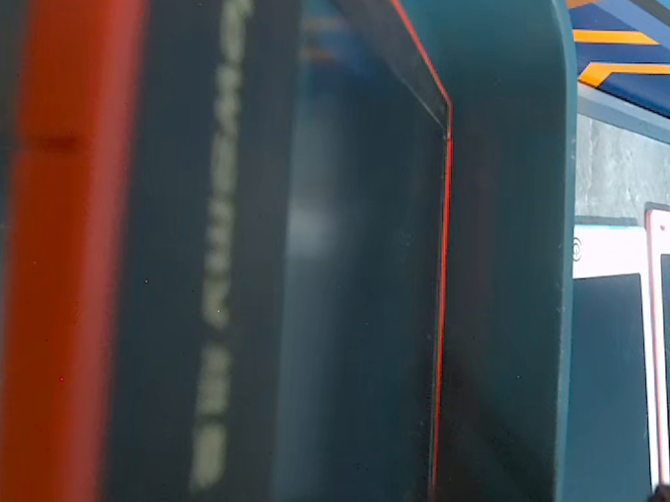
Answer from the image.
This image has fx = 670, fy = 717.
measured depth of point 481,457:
10in.
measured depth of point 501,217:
9in.
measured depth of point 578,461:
14in.
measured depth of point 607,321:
15in.
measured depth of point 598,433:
15in.
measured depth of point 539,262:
9in.
